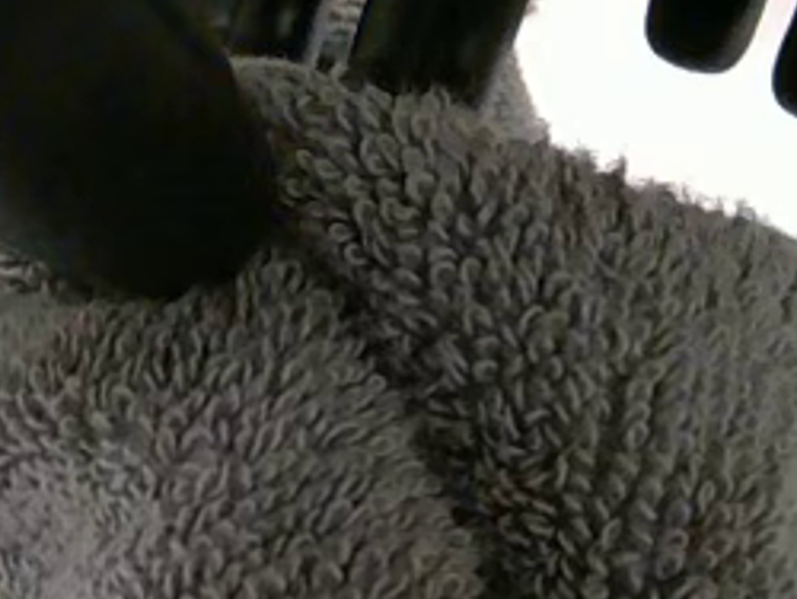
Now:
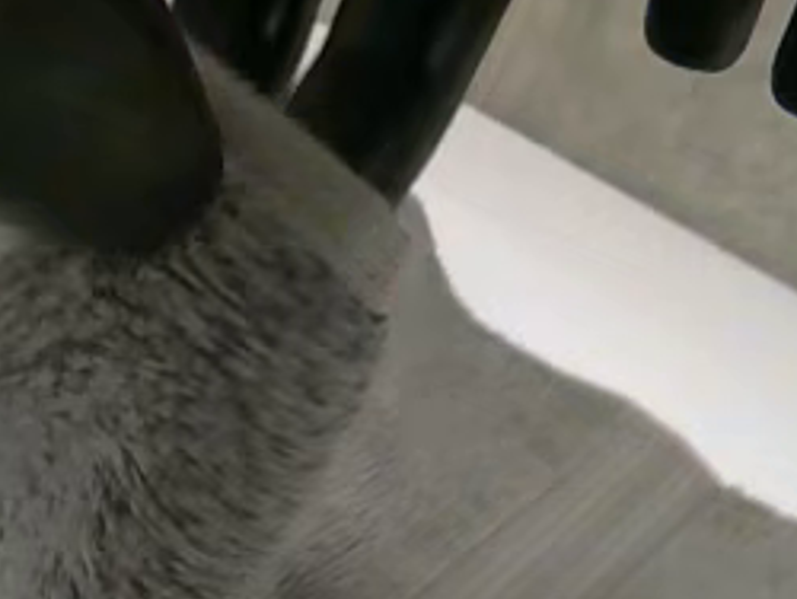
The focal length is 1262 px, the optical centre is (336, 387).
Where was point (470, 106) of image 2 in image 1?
out of view
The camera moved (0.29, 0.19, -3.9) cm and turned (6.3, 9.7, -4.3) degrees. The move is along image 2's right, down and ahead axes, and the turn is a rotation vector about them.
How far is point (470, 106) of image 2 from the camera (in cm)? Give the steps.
In image 1: out of view, so can't triangulate
Depth ≈ 74.5 cm
